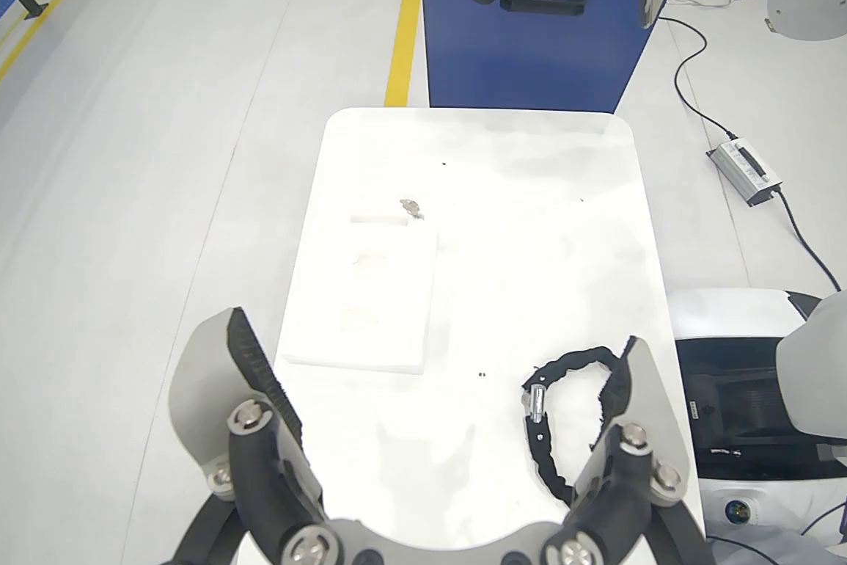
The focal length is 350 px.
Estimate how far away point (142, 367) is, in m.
1.10
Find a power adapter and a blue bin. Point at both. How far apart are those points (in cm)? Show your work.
Power adapter: pixel (737, 160), depth ~ 132.9 cm
Blue bin: pixel (485, 55), depth ~ 65.7 cm
Gap in the image plane ~ 109.2 cm
Depth gap = 132.9 - 65.7 = 67.2 cm
Straight-line distance = sqrt(gap in the image plane**2 + depth gap**2) = sqrt(109.2**2 + 67.2**2) = 128.2 cm
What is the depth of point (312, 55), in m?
1.63
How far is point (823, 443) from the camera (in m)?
0.76
